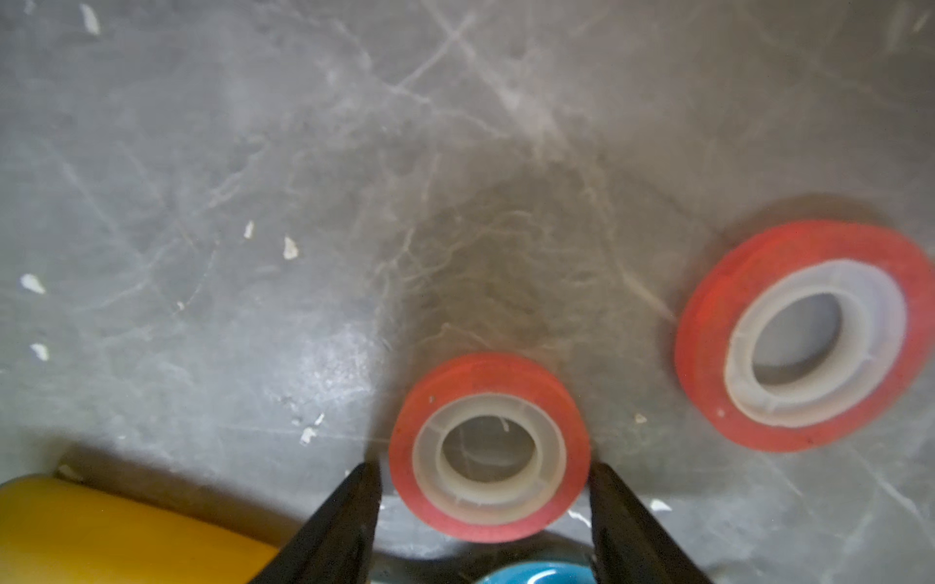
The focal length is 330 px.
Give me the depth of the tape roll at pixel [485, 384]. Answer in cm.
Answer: About 8.0 centimetres
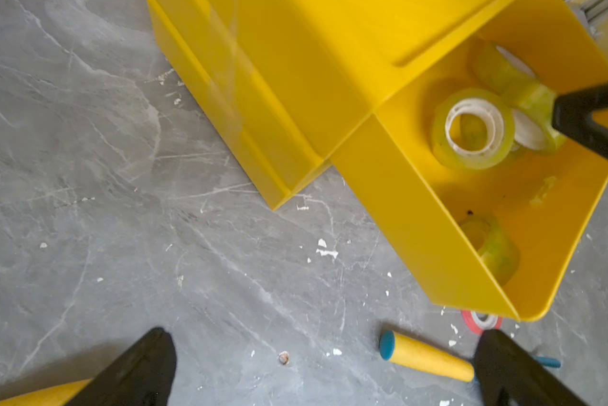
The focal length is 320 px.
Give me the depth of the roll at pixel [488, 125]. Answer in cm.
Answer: About 20.7 centimetres
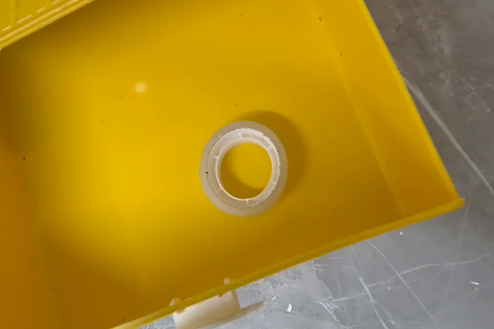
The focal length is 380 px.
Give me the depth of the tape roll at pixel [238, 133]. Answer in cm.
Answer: About 17.9 centimetres
